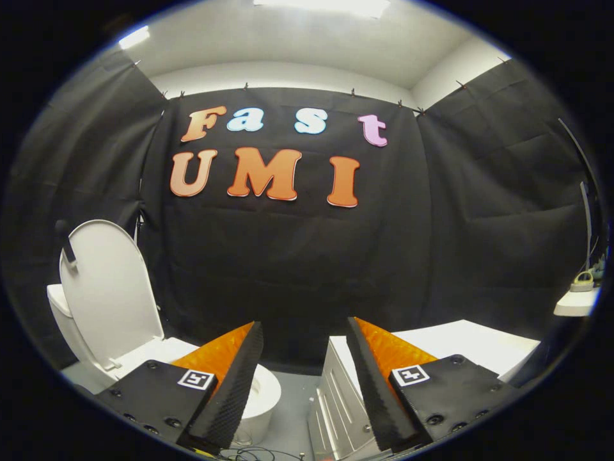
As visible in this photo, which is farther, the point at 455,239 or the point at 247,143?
the point at 247,143

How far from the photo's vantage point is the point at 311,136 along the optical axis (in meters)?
1.138

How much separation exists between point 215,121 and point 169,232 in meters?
0.897

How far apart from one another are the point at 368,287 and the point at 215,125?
4.922 feet

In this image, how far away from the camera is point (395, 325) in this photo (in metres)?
1.046

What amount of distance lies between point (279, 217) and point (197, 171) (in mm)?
620

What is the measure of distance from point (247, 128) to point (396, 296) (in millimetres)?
1458

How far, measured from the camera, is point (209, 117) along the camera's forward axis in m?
1.152

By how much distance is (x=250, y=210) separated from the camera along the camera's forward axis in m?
1.103

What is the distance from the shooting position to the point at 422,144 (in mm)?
1159

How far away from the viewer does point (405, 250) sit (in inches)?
42.33

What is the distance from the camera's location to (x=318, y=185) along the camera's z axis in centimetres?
111.2

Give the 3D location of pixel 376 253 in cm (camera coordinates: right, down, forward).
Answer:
(37.3, 13.7, 107.7)

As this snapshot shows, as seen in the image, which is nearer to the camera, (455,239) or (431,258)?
(455,239)

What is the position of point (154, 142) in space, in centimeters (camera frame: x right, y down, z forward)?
(-112.9, -77.1, 111.9)

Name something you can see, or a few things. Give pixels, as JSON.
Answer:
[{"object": "white cabinet", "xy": [337, 410]}, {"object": "toilet lid", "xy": [110, 288]}, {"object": "small white shelf", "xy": [575, 305]}, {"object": "grey floor", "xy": [292, 416]}, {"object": "white toilet", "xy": [81, 358]}]

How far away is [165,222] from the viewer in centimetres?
113.6
